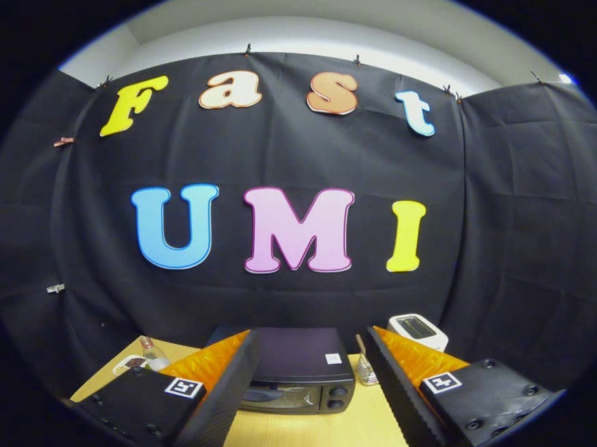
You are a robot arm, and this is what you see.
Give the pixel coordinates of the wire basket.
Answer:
I can't spot any wire basket.
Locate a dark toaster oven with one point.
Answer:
297,369
